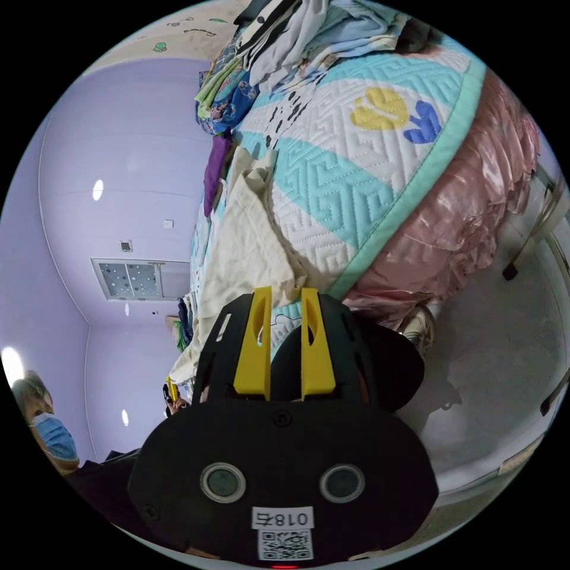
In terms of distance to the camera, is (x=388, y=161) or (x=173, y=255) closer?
(x=388, y=161)

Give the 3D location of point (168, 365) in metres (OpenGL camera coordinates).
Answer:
(-1.928, -1.244, -2.198)

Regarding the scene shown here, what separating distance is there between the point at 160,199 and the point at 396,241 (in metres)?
1.72

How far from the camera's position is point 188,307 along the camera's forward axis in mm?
1028

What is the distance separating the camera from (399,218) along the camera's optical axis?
3.75 inches

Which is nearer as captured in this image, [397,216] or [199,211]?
[397,216]

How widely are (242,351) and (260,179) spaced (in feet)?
0.62

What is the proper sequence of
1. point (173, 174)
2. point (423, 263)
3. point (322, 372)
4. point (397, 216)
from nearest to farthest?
point (322, 372)
point (397, 216)
point (423, 263)
point (173, 174)

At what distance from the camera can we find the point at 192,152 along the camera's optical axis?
0.92 metres

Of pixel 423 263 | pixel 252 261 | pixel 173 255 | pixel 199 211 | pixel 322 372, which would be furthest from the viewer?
pixel 173 255

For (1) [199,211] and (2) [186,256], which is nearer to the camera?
(1) [199,211]

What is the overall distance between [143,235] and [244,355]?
192.9 centimetres

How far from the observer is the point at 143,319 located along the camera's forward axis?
2.25m

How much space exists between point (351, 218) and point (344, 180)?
29 mm

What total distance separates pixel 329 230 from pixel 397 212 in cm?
5.4

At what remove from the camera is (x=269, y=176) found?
18.3 centimetres

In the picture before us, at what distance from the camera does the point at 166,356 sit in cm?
227.0

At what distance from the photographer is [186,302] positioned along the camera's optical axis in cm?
104.4

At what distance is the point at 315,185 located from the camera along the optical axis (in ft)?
0.39

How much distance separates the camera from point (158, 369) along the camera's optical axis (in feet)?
6.79

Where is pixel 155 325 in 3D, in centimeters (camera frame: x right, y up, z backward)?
(-237.1, -63.9, -247.3)

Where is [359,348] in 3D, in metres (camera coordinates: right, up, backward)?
(0.036, -0.028, -0.073)

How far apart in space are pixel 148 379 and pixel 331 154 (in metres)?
3.22
